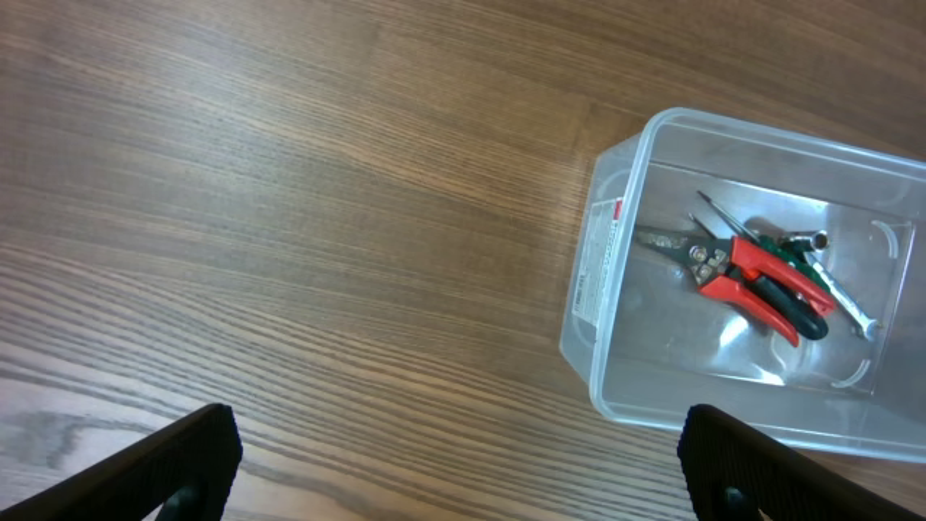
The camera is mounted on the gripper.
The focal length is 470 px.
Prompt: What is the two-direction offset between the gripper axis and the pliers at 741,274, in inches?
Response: Move 8.3 inches right and 3.7 inches down.

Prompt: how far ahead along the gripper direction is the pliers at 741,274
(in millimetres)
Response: Around 247 millimetres to go.

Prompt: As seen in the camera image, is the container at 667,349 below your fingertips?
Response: No.

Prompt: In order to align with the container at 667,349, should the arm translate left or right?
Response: I'm going with right.

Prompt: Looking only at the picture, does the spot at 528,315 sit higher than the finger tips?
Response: Yes.

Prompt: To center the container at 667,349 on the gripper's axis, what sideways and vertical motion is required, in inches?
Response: It's 6.5 inches right and 6.2 inches down.

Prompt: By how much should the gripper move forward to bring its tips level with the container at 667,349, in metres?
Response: I'd say 0.239 metres.

